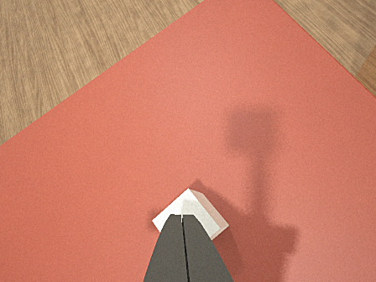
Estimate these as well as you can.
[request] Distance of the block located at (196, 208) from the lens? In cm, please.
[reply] 17.0 cm
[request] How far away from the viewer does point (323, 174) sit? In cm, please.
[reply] 19.8 cm
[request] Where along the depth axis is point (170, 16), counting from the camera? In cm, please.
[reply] 123.2 cm
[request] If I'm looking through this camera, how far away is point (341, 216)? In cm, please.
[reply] 18.8 cm
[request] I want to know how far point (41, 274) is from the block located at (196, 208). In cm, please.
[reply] 19.9 cm
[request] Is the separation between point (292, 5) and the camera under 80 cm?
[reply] no
